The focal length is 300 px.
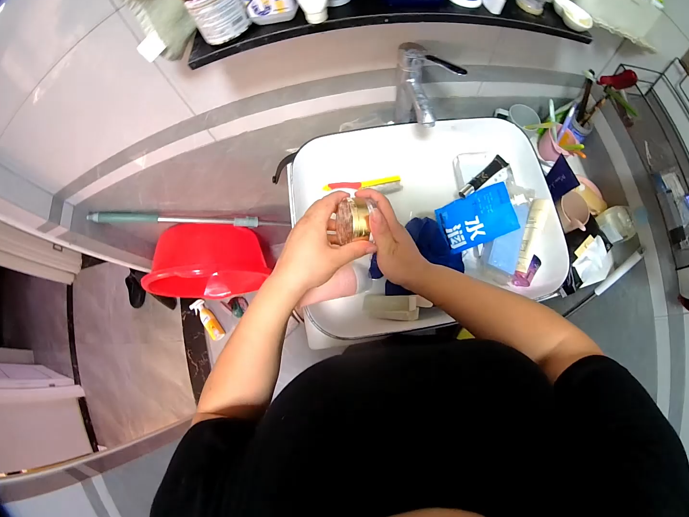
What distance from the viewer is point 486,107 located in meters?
0.605

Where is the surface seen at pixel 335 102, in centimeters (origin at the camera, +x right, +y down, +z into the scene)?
(-2.3, -31.2, 54.1)

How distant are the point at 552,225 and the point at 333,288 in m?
0.429

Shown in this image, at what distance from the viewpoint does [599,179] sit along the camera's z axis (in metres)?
0.560

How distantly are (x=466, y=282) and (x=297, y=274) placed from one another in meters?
0.200

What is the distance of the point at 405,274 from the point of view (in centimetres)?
35.6

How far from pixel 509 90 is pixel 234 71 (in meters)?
0.605

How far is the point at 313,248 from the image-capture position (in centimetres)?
33.2

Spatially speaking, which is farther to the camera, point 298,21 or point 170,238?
point 170,238

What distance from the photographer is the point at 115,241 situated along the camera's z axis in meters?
0.892

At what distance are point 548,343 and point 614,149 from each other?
0.594 meters

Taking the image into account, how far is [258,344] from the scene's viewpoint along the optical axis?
32.1 cm

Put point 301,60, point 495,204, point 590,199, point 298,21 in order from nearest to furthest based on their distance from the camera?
point 298,21 → point 301,60 → point 495,204 → point 590,199

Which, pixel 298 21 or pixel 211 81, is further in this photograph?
pixel 211 81

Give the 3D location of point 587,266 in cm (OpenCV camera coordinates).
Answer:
(52.1, 2.1, 48.4)

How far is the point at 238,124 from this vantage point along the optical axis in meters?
0.566

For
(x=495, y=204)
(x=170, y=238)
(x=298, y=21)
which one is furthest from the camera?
(x=170, y=238)

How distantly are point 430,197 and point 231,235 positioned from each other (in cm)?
74.3

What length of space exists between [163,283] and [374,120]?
1.098 meters

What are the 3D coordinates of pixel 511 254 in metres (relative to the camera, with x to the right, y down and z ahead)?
(0.308, -0.006, 0.490)

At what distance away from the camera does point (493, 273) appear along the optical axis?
1.665 ft

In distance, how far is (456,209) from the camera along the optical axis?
1.790 feet
